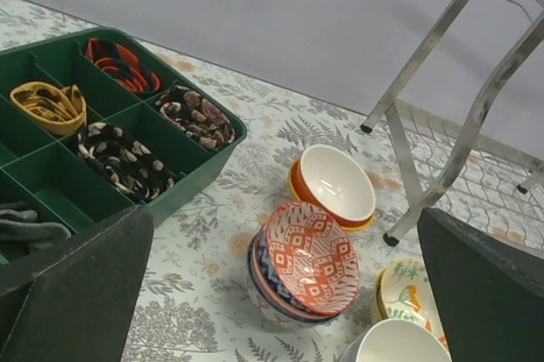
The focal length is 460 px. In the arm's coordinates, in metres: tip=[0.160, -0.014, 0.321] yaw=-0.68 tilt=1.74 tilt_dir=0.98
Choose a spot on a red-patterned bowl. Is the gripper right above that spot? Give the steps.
Red-patterned bowl: pixel (310, 248)
Where the gripper would land: below the image
Error right in the image: about 0.144 m
Error up in the image: about 0.223 m
Image right, in the arm's axes = (cos(yaw), sin(yaw)) = (cos(-0.68), sin(-0.68)) = (0.778, -0.629)
Image up, in the arm's axes = (-sin(yaw), cos(yaw)) = (0.629, 0.778)
Move = error right * image right + error up * image up = 0.144 * (0.778, -0.629) + 0.223 * (0.629, 0.778) = (0.252, 0.083) m
New position = tip + move = (0.160, -0.014) + (0.252, 0.083) = (0.412, 0.069) m
Distance to move = sqrt(0.252^2 + 0.083^2) = 0.265 m
Lined up (within 0.02 m)? 0.265 >= 0.02, so no
